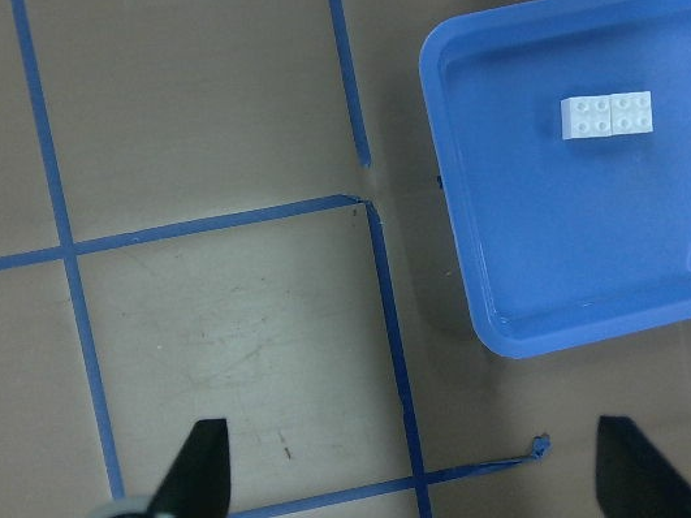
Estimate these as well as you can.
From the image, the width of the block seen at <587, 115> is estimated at 37 millimeters.
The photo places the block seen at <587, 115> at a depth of 471 millimeters.
